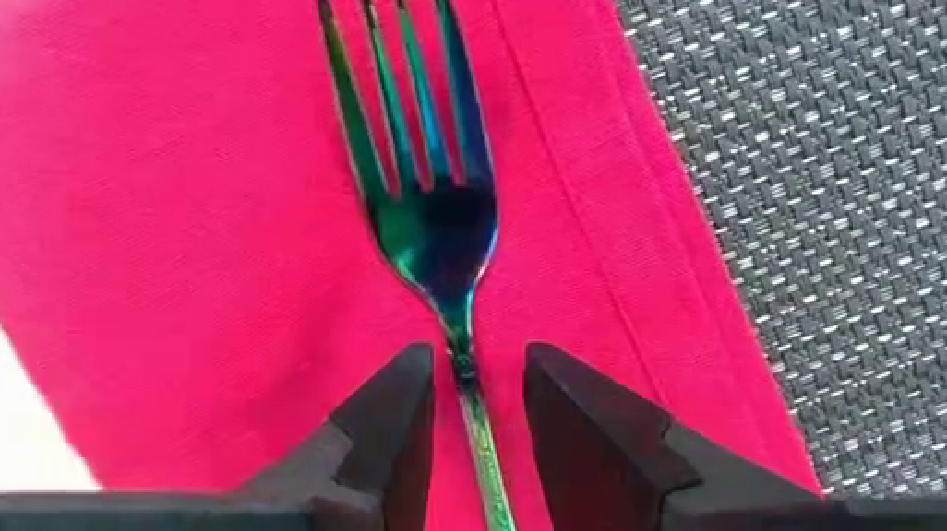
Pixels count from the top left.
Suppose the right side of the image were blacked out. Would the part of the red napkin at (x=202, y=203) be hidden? No
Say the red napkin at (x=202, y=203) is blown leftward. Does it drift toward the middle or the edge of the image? The edge
